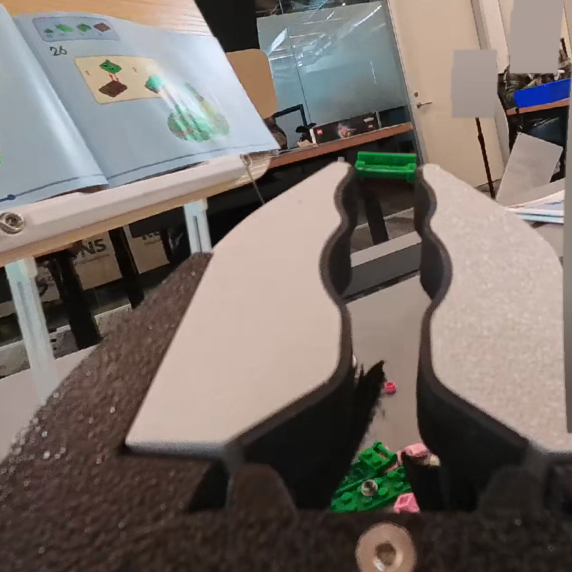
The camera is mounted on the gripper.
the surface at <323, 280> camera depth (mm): 90
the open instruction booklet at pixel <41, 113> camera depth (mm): 315
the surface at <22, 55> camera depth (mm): 320
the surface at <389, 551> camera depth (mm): 56
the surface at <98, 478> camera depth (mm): 69
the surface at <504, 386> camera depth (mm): 69
